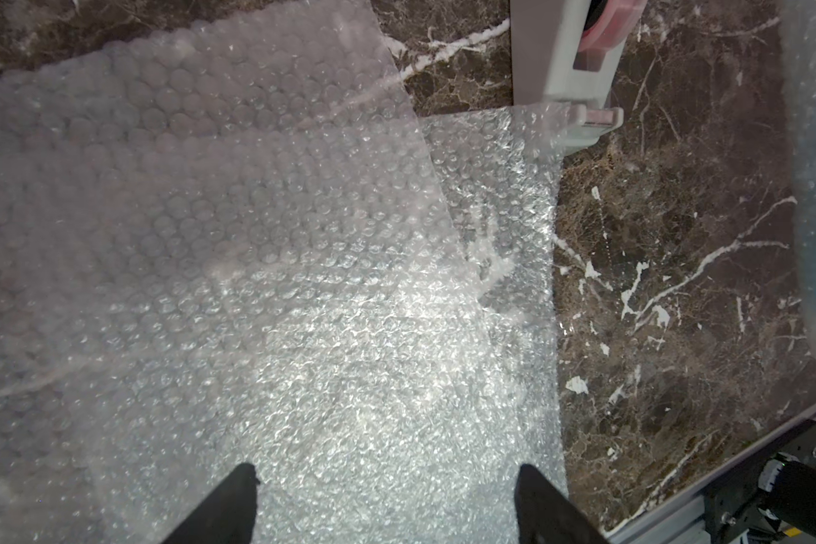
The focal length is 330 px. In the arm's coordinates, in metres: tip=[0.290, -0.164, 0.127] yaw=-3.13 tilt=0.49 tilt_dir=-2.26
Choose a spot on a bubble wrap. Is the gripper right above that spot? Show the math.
Bubble wrap: at (202, 298)
Going straight down, the gripper lands at: (323, 362)
Gap right in the picture ≈ -0.064 m
Gap up in the picture ≈ 0.039 m
Picture right, in the arm's axes = (cos(yaw), sin(yaw)) = (cos(-3.13), sin(-3.13)) = (-1.000, -0.012)
Picture up, in the arm's axes = (-sin(yaw), cos(yaw)) = (0.012, -1.000)
Move = gap right × picture right + gap up × picture up = -0.064 × (-1.000, -0.012) + 0.039 × (0.012, -1.000) = (0.064, -0.038) m
Goal = tip + move = (0.290, -0.164) + (0.064, -0.038) = (0.354, -0.202) m
Length of the move = √(0.064² + (-0.038)²) = 0.074 m
Lined up (within 0.02 m)? 0.074 ≥ 0.02, so no
